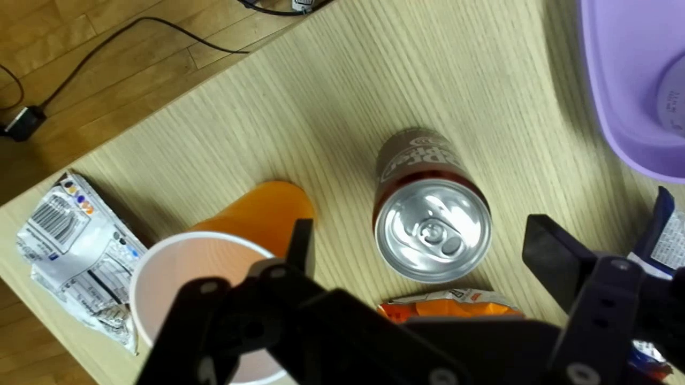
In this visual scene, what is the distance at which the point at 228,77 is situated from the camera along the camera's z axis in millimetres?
270

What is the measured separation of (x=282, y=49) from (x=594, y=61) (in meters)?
0.196

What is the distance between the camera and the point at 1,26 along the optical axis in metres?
1.014

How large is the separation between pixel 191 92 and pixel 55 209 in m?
0.140

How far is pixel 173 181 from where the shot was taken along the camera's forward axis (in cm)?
30.2

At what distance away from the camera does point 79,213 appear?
11.57 inches

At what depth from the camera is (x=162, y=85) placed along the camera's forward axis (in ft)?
3.368

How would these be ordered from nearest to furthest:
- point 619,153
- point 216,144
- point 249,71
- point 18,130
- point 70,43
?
1. point 619,153
2. point 249,71
3. point 216,144
4. point 70,43
5. point 18,130

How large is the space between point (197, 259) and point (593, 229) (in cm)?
27.3

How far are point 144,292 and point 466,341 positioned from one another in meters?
0.172

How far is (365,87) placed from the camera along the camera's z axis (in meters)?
0.264

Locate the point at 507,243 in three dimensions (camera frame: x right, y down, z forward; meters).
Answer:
(0.121, 0.042, 0.294)

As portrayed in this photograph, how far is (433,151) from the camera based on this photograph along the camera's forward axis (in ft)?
0.685

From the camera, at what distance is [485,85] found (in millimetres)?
256

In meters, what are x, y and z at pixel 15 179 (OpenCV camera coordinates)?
(-0.985, -0.026, 1.165)

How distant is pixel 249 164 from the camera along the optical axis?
291mm

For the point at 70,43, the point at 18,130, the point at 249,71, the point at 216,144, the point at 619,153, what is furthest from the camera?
the point at 18,130

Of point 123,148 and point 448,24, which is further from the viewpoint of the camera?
point 123,148

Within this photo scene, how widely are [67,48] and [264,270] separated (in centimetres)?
120.7

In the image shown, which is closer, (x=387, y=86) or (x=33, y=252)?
(x=387, y=86)

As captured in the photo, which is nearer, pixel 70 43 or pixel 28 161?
pixel 70 43

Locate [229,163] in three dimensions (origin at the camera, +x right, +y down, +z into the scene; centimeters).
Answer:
(-8.8, -1.8, 29.3)

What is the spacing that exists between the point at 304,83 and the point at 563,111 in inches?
6.80
